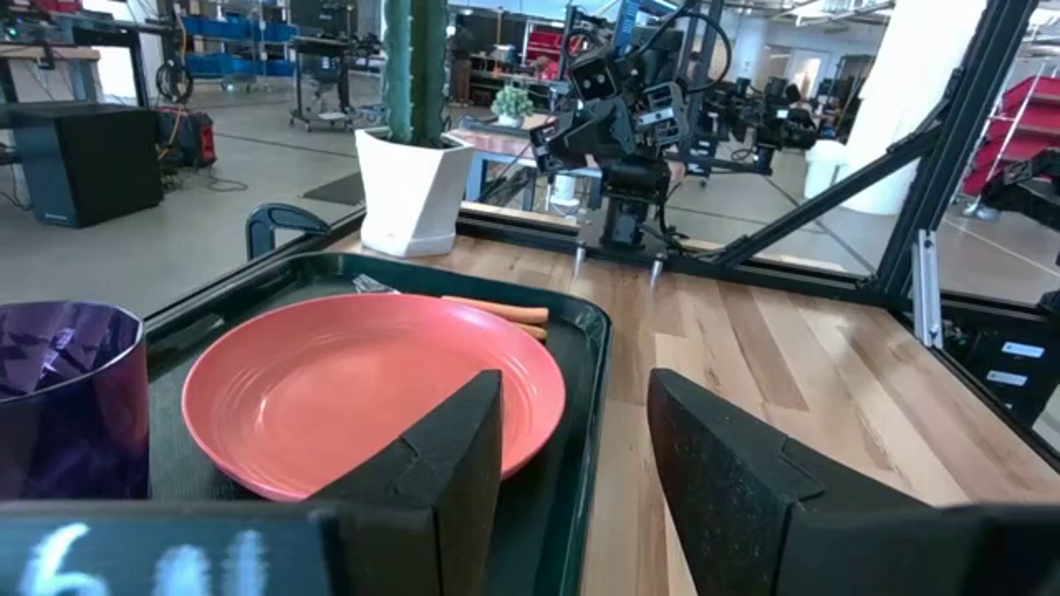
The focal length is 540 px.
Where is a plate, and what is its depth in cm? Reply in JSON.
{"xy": [358, 389], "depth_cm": 40.3}
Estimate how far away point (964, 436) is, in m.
0.449
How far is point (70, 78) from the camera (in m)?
3.165
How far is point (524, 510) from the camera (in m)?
0.321
